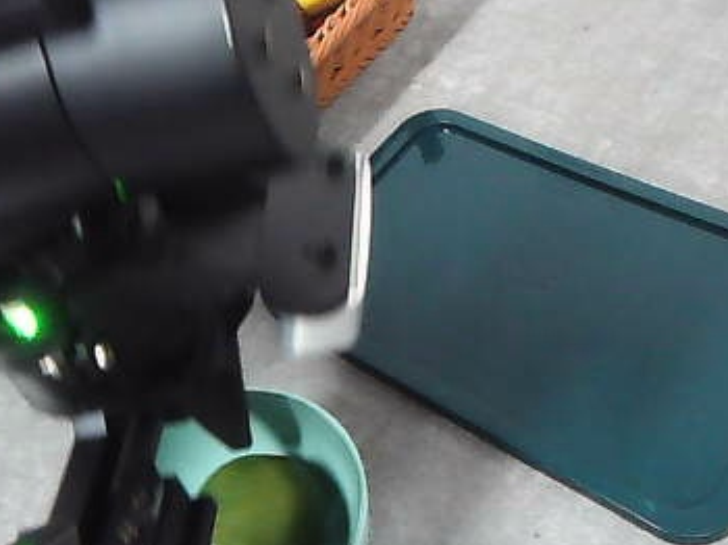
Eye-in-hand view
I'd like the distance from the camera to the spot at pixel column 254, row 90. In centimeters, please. Around 21.0 centimeters.
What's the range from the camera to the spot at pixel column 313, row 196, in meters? The camera is 0.266 meters from the spot at pixel column 313, row 196.
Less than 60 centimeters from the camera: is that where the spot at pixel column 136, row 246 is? Yes.
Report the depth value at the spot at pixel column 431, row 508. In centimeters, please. About 40.0 centimeters.
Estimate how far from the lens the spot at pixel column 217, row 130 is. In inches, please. 8.5 inches from the camera.
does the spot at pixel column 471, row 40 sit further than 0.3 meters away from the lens Yes.
